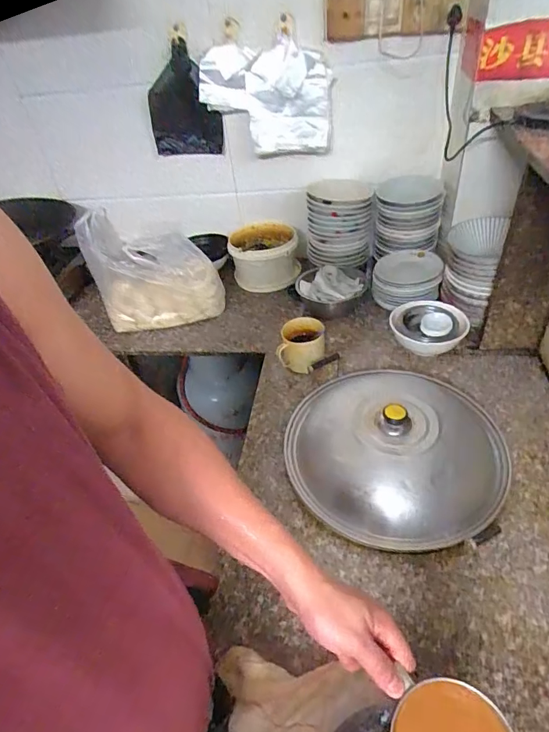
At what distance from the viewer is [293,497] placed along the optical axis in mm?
768

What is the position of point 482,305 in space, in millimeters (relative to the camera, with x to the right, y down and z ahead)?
(482, -140, 994)

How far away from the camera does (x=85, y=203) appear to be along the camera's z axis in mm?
1452

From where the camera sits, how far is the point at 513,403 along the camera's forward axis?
89.3 centimetres

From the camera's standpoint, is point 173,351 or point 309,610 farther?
point 173,351

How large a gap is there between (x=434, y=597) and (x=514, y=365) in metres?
0.570

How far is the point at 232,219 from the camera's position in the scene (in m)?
1.415

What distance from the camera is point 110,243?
111.9 cm

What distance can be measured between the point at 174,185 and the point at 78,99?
353 mm

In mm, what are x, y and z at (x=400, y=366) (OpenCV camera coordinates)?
(296, 1, 1004)

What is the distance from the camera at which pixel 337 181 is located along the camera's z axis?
1237mm

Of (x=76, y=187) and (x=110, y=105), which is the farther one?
(x=76, y=187)

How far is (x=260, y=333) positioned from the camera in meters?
1.173

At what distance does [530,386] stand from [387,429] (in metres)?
0.404

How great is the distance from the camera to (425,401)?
0.807m

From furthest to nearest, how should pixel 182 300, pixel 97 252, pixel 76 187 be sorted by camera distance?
pixel 76 187, pixel 182 300, pixel 97 252

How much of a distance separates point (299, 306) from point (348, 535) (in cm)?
72.4

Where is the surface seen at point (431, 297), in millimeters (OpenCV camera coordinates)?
(398, -174, 1086)

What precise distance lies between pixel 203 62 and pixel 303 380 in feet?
2.924

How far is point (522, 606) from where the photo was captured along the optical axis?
1.972 ft

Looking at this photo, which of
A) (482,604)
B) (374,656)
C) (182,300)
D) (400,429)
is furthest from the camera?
(182,300)

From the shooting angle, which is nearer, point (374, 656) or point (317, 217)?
point (374, 656)

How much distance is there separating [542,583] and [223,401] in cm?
102.0
